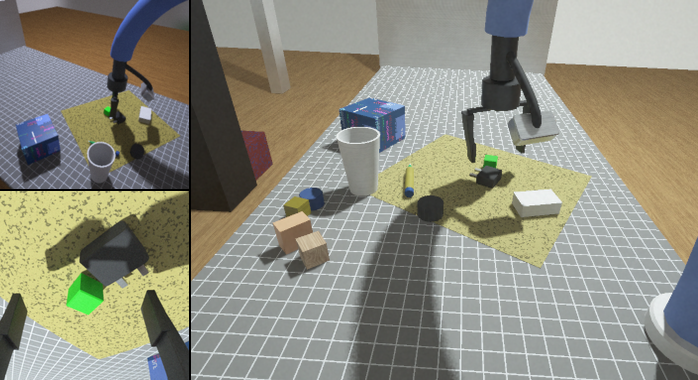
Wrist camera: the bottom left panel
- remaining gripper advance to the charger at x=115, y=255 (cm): 1.7
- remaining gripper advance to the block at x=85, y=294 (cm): 1.4
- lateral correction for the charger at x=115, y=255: right
